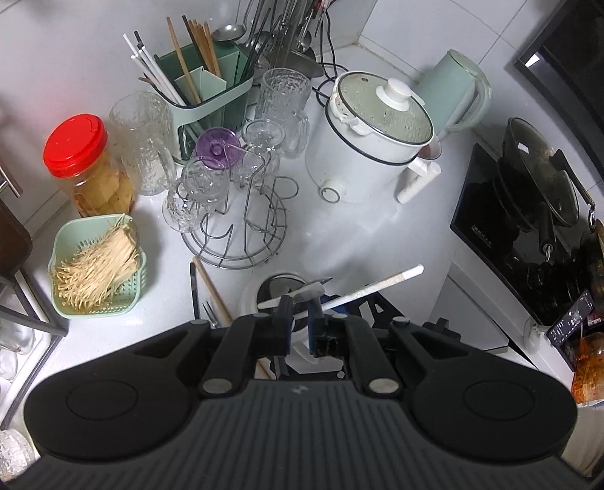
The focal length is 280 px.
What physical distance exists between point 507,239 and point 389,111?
1.647 feet

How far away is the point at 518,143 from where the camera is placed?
581mm

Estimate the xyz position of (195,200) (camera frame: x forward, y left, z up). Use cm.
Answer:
(32.8, 12.8, 4.6)

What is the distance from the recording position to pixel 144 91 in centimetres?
31.0

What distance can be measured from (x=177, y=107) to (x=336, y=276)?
13.34 inches

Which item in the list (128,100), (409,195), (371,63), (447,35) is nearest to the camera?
(128,100)

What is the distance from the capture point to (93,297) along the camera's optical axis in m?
0.285

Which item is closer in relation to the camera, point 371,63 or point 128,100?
point 128,100

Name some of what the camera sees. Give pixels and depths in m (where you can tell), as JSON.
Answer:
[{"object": "wok", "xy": [536, 189], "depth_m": 0.452}, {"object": "black chopstick", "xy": [193, 290], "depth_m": 0.370}, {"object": "white cooker", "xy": [370, 140], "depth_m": 0.360}, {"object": "small fork", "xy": [211, 317]}, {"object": "wooden chopstick", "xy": [211, 287], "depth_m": 0.378}, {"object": "wire glass rack", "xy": [242, 226]}]

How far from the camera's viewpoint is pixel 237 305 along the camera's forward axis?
38.0 cm

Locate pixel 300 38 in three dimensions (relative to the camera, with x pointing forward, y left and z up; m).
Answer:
(0.434, 0.001, 0.371)

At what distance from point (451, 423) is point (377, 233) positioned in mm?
468

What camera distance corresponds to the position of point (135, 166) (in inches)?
13.56

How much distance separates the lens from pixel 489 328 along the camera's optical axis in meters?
0.566

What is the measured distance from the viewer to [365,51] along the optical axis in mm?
838

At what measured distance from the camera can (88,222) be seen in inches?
12.05

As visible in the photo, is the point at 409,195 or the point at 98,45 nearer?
the point at 98,45

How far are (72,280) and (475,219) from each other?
2.557ft
